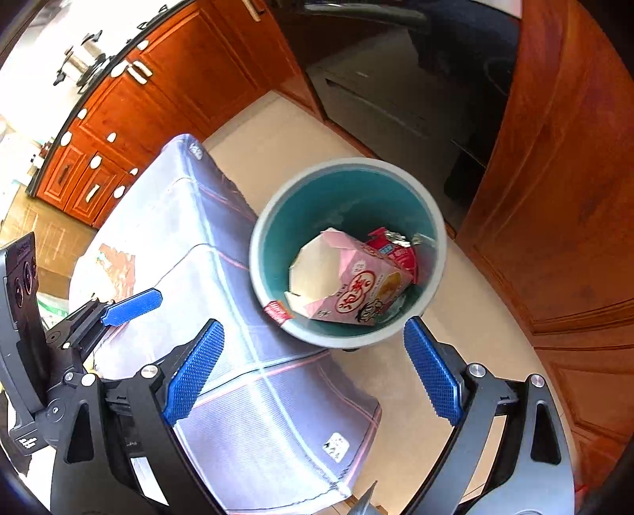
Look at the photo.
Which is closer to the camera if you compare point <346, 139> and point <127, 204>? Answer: point <127, 204>
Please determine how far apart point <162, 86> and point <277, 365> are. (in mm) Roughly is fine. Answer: 1150
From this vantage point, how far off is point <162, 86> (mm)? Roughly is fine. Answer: 710
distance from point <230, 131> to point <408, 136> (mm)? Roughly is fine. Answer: 999
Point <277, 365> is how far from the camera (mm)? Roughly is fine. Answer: 251
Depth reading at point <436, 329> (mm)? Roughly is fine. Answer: 560
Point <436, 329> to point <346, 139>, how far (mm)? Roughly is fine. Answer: 638
